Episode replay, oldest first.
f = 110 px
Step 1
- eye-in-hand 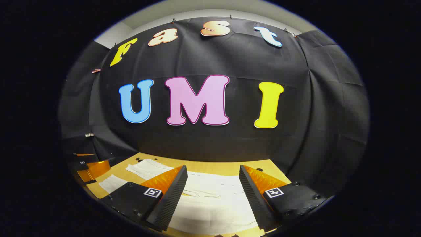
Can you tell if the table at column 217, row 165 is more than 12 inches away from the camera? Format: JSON {"result": true}
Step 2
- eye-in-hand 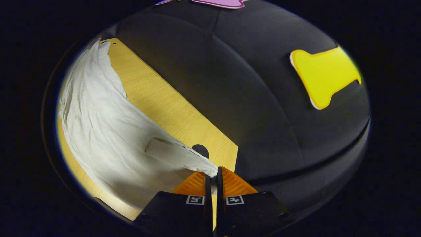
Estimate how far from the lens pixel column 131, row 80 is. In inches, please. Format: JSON {"result_in": 9.8}
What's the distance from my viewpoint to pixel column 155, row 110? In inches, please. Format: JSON {"result_in": 10.9}
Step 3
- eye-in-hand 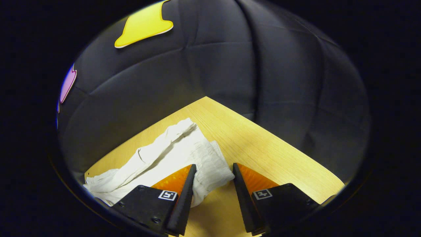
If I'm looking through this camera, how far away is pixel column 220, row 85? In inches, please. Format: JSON {"result_in": 19.3}
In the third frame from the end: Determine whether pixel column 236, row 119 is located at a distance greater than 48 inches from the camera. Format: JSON {"result": false}
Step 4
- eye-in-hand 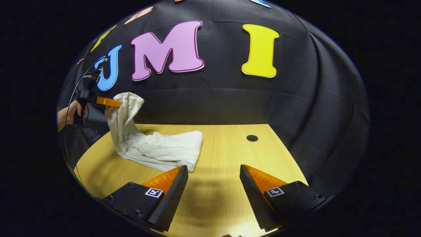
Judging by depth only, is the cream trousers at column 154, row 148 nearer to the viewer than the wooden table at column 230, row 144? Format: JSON {"result": true}
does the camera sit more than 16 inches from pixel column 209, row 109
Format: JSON {"result": true}
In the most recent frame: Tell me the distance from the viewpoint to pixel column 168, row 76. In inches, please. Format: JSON {"result_in": 16.0}
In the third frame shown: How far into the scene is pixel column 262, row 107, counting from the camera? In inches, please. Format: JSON {"result_in": 21.4}
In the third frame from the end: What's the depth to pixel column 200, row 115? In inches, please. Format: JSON {"result_in": 16.1}
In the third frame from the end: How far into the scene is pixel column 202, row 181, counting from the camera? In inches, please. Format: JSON {"result_in": 3.6}
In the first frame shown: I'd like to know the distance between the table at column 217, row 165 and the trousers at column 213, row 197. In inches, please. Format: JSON {"result_in": 11.5}
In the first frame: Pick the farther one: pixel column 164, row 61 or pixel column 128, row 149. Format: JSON {"result": "pixel column 128, row 149"}
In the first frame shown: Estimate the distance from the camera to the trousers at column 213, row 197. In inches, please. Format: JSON {"result_in": 13.1}
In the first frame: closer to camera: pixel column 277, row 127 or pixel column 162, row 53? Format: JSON {"result": "pixel column 162, row 53"}
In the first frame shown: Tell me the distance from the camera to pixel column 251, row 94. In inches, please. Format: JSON {"result_in": 21.0}
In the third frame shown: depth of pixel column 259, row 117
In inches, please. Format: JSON {"result_in": 23.2}
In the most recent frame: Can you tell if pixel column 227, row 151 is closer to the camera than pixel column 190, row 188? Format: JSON {"result": false}
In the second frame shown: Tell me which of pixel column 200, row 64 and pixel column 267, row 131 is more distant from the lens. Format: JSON {"result": "pixel column 267, row 131"}
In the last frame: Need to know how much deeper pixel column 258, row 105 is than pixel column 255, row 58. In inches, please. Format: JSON {"result_in": 5.9}
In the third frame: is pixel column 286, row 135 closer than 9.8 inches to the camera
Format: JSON {"result": false}
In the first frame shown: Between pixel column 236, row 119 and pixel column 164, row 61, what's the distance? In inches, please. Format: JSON {"result_in": 22.6}
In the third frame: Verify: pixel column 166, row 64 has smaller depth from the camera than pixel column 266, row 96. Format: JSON {"result": true}
